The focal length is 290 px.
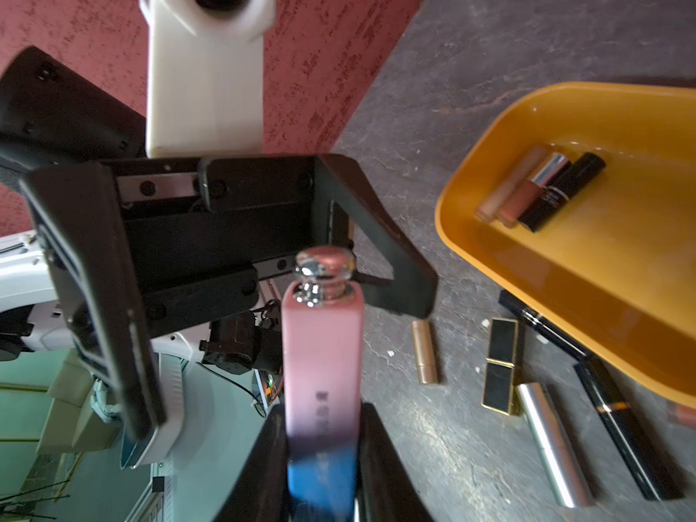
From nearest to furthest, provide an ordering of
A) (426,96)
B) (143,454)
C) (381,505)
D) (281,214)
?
(381,505) < (281,214) < (426,96) < (143,454)

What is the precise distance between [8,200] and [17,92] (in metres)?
0.57

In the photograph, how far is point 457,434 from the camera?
297 millimetres

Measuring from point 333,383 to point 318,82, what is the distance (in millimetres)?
673

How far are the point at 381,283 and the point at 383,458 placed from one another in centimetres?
5.5

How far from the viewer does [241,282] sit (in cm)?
13.4

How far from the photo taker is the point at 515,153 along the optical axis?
0.33 meters

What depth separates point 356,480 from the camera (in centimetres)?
8.1

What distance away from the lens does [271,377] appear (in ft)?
1.65

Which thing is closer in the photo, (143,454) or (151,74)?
(151,74)

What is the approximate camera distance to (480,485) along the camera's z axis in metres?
0.27

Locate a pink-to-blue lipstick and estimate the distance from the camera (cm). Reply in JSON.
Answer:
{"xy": [323, 343], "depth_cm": 7.1}

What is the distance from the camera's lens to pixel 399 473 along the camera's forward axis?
0.225 feet

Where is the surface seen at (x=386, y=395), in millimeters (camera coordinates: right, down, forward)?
(44, 150, 361)

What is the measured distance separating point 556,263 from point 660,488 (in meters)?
0.15

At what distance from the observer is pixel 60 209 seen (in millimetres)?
70

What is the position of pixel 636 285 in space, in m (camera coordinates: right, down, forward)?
(0.221, 0.017, 0.248)

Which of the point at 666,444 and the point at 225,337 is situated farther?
the point at 225,337
